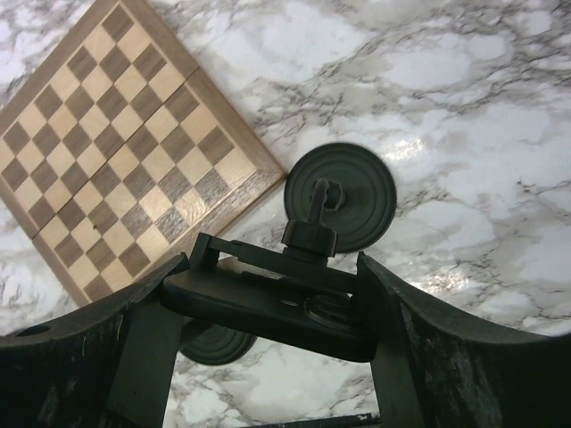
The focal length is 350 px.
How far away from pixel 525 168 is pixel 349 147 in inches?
6.46

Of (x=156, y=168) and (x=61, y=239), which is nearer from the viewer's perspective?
(x=156, y=168)

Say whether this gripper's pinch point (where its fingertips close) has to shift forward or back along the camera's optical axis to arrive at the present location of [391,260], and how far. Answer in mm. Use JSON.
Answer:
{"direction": "forward", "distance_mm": 203}

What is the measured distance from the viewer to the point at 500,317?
33.3cm

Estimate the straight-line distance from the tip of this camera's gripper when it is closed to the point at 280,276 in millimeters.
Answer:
7

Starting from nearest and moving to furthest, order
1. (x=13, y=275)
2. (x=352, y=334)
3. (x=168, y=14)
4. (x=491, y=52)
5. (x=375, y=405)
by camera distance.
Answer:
1. (x=352, y=334)
2. (x=491, y=52)
3. (x=375, y=405)
4. (x=168, y=14)
5. (x=13, y=275)

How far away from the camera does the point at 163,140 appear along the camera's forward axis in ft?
1.215

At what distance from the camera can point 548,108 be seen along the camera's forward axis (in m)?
0.316

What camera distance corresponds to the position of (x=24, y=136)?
409 mm

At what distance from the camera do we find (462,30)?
12.90 inches

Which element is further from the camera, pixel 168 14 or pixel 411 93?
pixel 168 14

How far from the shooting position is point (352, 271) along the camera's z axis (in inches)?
14.19

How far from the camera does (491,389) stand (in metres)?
0.054

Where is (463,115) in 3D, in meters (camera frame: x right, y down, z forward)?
(0.167, -0.096, 0.331)

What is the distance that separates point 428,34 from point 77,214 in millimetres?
420

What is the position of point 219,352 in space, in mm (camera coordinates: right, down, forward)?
(-75, 150, 383)

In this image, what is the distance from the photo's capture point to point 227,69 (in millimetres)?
378

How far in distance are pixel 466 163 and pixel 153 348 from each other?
32.2 centimetres

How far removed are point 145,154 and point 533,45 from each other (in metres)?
0.393

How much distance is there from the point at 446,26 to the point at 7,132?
1.641 ft

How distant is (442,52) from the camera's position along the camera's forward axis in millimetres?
332

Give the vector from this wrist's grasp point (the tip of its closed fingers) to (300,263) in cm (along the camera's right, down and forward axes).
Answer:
(1.1, 0.1, 0.0)

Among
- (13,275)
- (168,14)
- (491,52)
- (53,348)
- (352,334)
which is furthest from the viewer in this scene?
(13,275)

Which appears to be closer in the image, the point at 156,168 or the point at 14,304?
the point at 156,168

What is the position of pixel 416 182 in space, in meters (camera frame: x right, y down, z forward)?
(0.126, -0.033, 0.343)

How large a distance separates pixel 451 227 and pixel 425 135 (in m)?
0.093

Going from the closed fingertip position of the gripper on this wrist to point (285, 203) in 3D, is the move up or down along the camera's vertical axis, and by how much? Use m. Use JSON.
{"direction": "up", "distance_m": 0.032}
